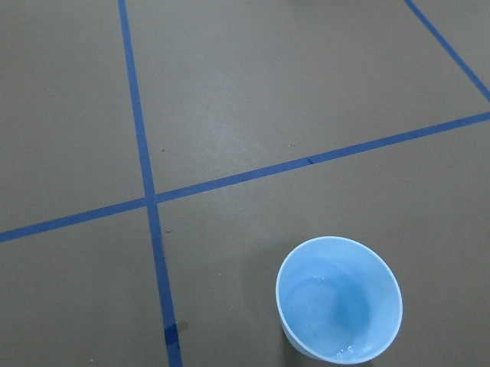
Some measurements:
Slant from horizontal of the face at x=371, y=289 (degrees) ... 80
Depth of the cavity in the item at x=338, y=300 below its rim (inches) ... 3
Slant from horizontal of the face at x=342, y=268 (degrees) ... 79
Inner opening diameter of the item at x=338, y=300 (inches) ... 3
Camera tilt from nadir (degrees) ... 31
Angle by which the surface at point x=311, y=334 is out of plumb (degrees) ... 89
